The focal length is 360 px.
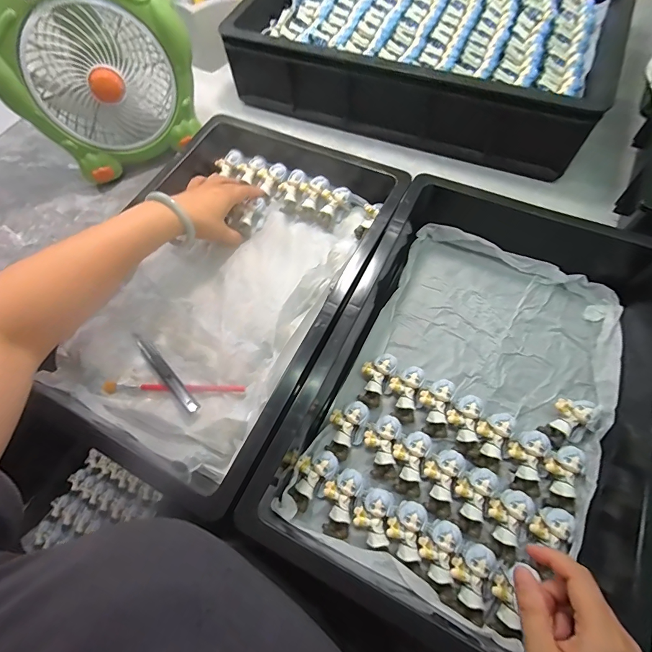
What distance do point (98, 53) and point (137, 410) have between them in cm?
50.2

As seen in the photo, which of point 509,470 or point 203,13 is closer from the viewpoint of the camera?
point 509,470

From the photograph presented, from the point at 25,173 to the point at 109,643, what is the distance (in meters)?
0.75

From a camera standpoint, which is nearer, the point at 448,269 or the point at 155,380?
the point at 155,380

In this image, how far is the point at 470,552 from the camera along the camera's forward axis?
0.34 meters

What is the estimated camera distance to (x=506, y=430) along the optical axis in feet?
1.25

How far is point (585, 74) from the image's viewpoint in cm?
54.4

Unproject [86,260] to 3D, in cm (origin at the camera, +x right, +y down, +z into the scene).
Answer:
(-22.8, -6.2, 34.3)

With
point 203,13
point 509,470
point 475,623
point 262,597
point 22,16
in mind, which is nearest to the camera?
point 262,597

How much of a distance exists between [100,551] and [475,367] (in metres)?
0.39

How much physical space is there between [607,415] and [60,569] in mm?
477

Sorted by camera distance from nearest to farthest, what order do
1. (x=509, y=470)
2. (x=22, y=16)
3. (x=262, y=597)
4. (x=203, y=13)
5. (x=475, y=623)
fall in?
(x=262, y=597), (x=475, y=623), (x=509, y=470), (x=22, y=16), (x=203, y=13)

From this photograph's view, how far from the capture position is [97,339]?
1.437 feet

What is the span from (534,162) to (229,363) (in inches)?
20.88

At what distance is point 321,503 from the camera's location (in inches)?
14.83

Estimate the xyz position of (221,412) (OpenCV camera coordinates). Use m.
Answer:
(-0.114, 0.093, 0.393)

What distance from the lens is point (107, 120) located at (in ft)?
1.98

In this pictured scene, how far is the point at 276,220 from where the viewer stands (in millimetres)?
512

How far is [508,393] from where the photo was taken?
0.42m

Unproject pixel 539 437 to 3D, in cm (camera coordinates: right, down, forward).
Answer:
(21.9, 11.4, 37.1)

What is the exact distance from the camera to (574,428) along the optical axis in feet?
1.29

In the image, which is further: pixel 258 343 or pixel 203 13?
pixel 203 13

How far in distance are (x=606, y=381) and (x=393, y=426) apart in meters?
0.23
